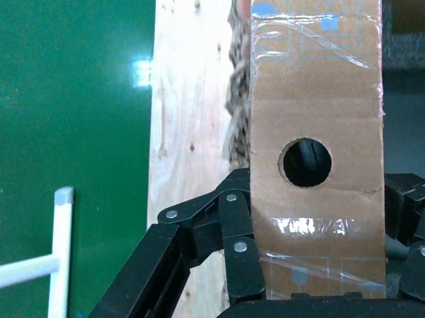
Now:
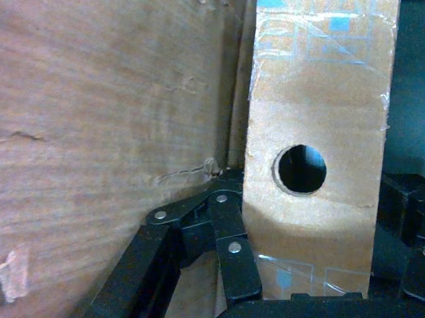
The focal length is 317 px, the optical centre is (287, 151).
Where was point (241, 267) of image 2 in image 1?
on the gripper
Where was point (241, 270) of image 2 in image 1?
on the gripper
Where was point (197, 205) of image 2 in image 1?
on the gripper
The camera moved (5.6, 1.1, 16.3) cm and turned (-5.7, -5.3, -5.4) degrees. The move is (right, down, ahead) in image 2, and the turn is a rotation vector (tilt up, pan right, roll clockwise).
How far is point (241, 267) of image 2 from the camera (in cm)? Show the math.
In image 1: it moves with the camera, so can't triangulate
Depth by eye ≈ 8.8 cm
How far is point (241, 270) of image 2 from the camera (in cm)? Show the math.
In image 1: it moves with the camera, so can't triangulate
Depth by eye ≈ 8.8 cm
